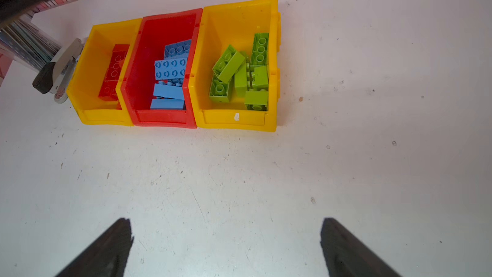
Prompt: Is the yellow bin at 232,22 wider than a width of 7cm? (yes/no)
Response: yes

Prompt: What should the robot do to move the green brick at 228,64 to where the blue lego at 161,103 is? Give the distances along the camera's left/right, up/down and forward/back.
Response: left 11.3cm, down 5.7cm, forward 2.5cm

Prompt: Horizontally speaking, does the blue brick at 169,69 need to move left or right to be in the middle of the image?
Response: right

Prompt: Hey, the place where the green brick at 228,64 is: how would the yellow bin at 232,22 have to move to get there, in the camera's left/right, up/down and forward/back?
Response: left 0.8cm, down 7.1cm, back 2.3cm

